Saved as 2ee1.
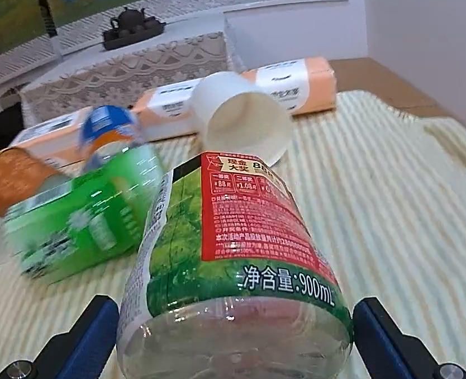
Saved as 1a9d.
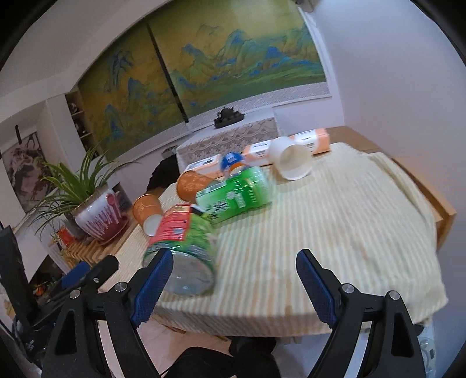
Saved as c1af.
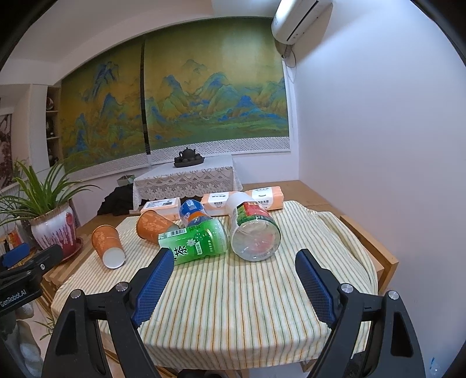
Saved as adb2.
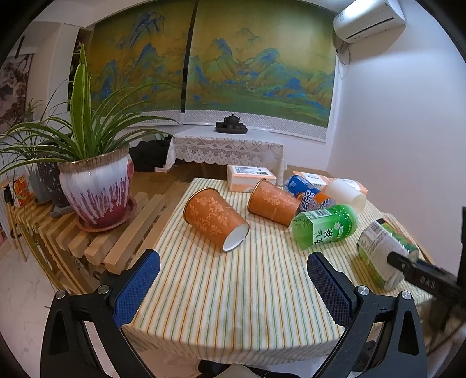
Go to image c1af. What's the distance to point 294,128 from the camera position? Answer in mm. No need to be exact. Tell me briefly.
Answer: It's about 1706 mm away.
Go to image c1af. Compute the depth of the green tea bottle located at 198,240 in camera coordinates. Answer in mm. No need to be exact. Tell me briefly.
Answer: Somewhere near 299 mm.
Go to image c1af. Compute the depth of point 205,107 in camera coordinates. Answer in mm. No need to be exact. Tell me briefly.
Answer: Roughly 1610 mm from the viewpoint.
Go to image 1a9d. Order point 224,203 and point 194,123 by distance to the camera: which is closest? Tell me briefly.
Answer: Looks like point 224,203.
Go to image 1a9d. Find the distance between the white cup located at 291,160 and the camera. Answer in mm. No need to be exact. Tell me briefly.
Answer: 328 mm.
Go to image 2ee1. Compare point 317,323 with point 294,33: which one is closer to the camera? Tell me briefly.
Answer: Point 317,323 is the nearer one.
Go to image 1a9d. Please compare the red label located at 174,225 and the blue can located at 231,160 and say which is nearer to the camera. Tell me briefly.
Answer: The red label is the nearer one.
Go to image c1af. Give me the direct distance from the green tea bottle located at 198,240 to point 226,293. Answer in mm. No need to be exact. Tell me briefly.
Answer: 104 mm or so.
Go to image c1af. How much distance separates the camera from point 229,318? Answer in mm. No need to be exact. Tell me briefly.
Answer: It's 199 mm away.
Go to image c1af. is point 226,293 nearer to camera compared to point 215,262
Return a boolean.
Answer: True
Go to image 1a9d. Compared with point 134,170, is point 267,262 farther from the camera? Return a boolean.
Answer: False
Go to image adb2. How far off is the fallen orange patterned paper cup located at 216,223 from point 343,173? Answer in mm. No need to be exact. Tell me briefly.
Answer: I get 1650 mm.
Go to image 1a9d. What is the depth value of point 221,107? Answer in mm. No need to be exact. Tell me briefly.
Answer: It's roughly 1637 mm from the lens.
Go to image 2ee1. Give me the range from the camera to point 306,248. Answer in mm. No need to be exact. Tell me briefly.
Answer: The camera is 115 mm from point 306,248.
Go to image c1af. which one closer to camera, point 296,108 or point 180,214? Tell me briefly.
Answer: That would be point 180,214.
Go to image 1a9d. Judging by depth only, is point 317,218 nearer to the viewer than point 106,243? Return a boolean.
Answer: True
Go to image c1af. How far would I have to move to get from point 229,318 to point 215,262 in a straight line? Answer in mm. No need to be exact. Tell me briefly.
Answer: Just about 128 mm.
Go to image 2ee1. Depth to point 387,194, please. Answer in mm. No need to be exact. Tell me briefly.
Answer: Its depth is about 241 mm.
